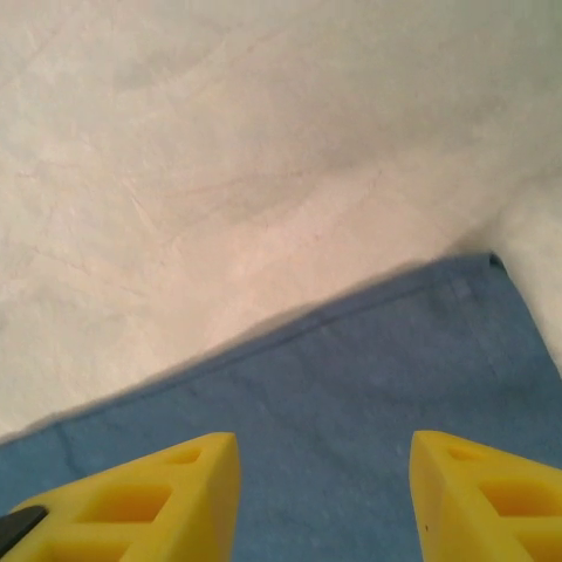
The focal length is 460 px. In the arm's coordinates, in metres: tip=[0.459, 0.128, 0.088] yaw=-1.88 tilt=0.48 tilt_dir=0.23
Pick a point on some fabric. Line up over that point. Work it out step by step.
Fabric: at (436, 348)
Going straight down, the gripper lands at: (374, 370)
Error right in the picture ≈ 0.020 m
Error up in the picture ≈ 0.009 m
Picture right, in the arm's axes = (cos(yaw), sin(yaw)) = (cos(-1.88), sin(-1.88)) = (-0.304, -0.953)
Picture up, in the arm's axes = (-sin(yaw), cos(yaw)) = (0.953, -0.304)
Move = error right × picture right + error up × picture up = 0.020 × (-0.304, -0.953) + 0.009 × (0.953, -0.304) = (0.002, -0.022) m
New position = tip + move = (0.459, 0.128) + (0.002, -0.022) = (0.461, 0.106) m
Length of the move = √(0.002² + (-0.022)²) = 0.022 m
Already lined up (within 0.02 m)? 0.022 ≥ 0.02, so no
